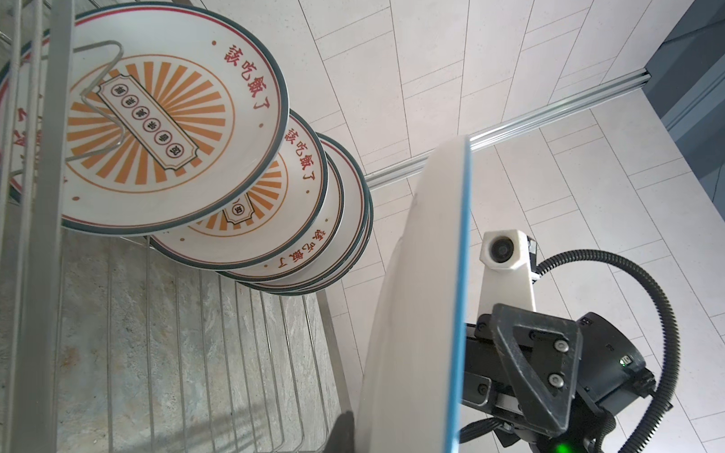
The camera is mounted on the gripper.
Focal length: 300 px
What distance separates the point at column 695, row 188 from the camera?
0.713 m
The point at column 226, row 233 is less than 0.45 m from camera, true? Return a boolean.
true
